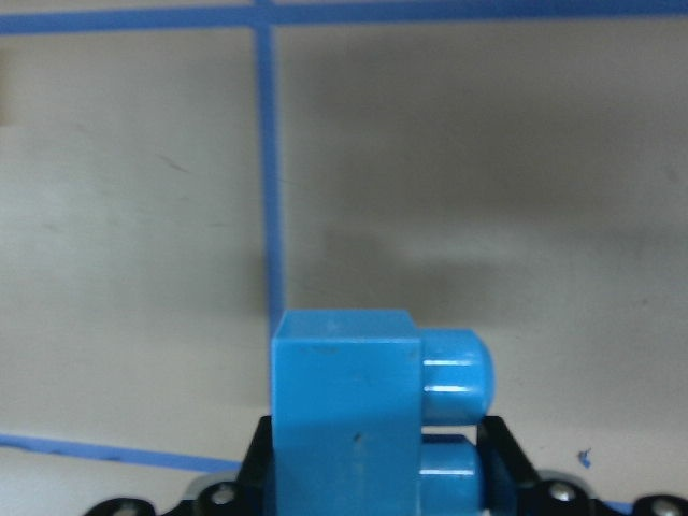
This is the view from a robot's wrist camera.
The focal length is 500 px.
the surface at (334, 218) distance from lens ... 253 millimeters
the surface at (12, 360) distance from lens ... 295 millimeters
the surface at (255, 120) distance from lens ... 249 millimeters
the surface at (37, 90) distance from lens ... 261 millimeters
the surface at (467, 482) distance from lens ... 134 millimeters
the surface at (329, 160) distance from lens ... 247 millimeters
